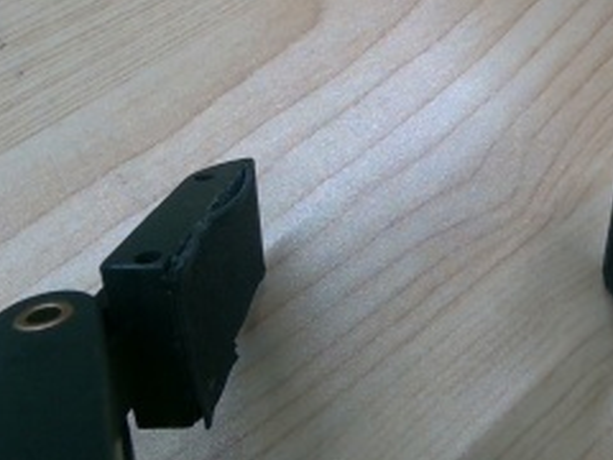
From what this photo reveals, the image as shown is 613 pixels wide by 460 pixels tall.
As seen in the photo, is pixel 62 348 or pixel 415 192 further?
pixel 415 192

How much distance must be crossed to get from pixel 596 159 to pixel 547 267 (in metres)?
0.027

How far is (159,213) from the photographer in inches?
3.14

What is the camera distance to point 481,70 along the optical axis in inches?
4.69

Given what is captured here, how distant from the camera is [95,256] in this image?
11.3 centimetres

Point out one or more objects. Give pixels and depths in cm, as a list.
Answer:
- brass-coloured rivet [44,318]: 7.3 cm

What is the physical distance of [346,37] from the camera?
0.128m

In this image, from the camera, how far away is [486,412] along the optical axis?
91mm

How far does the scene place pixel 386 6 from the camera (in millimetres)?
130

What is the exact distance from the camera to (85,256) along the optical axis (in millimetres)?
114

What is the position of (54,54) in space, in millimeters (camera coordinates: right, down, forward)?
(-57, -40, 137)

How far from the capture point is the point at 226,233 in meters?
0.082

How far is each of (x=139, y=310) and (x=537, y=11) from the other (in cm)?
11.1

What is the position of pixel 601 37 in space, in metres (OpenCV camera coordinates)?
(0.068, -0.045, 0.118)

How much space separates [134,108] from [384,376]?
79 millimetres

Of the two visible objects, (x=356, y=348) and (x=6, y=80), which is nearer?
(x=356, y=348)

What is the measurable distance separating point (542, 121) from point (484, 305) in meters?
0.043
